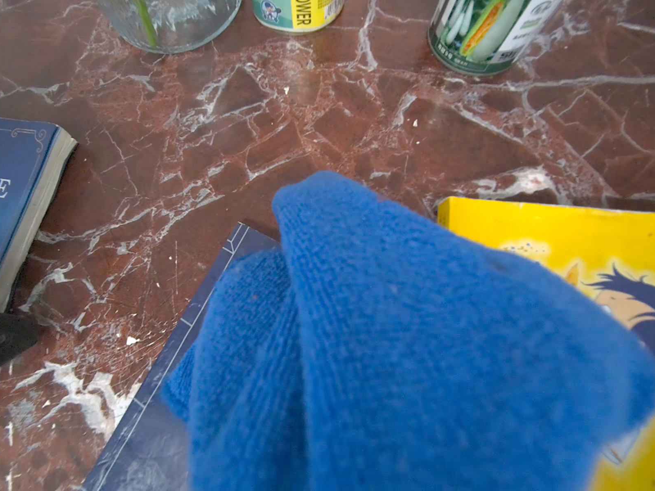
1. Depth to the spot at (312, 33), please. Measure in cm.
23.7 centimeters
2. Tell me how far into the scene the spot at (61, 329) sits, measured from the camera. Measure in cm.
16.7 centimeters
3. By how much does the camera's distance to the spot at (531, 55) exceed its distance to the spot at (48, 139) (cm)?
5.6 centimeters
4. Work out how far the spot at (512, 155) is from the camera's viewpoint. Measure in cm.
21.4 centimeters
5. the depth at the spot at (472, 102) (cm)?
22.5 centimeters
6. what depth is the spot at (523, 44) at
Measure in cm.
21.5 centimeters
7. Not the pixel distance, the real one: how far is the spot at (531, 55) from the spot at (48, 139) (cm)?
37.8 centimeters
